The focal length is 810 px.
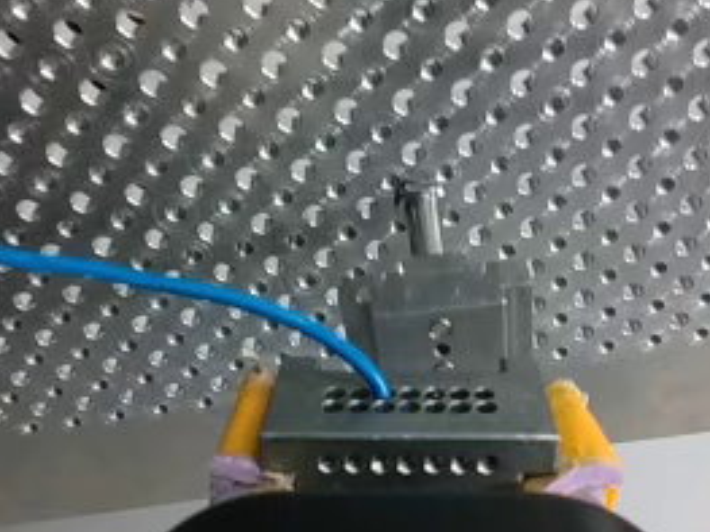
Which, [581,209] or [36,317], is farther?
[36,317]

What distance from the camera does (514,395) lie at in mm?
128

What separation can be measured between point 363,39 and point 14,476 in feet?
0.90

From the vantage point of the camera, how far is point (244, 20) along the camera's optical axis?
10.19 inches

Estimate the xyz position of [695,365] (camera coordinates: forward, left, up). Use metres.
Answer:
(0.356, -0.152, -0.045)

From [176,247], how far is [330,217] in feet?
0.20

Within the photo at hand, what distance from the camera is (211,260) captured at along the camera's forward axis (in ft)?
1.04

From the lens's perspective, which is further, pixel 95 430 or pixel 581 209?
pixel 95 430

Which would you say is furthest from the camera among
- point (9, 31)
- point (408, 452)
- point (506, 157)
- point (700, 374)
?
point (700, 374)

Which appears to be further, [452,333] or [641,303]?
[641,303]

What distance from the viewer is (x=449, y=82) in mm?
272

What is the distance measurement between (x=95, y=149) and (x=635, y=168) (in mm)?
192

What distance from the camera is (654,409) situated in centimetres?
37.4

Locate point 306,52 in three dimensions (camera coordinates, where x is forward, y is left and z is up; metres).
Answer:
(0.265, 0.016, 0.069)

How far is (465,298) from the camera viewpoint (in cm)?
18.4

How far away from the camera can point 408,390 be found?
130 millimetres

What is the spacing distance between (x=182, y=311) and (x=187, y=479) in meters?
0.11

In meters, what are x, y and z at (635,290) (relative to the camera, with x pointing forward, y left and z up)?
(0.331, -0.116, -0.010)

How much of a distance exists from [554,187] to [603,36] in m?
0.06

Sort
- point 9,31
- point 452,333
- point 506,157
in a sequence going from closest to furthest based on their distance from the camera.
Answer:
point 452,333
point 9,31
point 506,157

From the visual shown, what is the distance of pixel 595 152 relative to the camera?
0.946 ft

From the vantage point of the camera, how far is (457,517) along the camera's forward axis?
8.8 cm

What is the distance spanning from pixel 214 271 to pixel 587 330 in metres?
0.16
